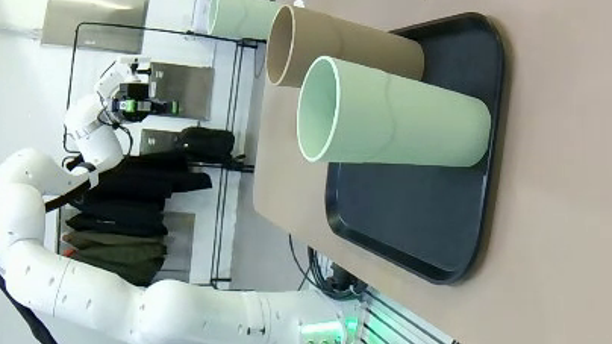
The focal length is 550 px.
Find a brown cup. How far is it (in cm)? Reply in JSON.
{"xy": [305, 35], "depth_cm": 50.9}
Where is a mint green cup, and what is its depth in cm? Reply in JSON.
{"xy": [362, 114], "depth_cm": 41.1}
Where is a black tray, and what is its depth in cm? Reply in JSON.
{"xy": [415, 217], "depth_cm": 58.5}
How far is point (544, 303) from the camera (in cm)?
40.4
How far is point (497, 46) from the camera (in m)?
0.45
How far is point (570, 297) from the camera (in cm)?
38.1
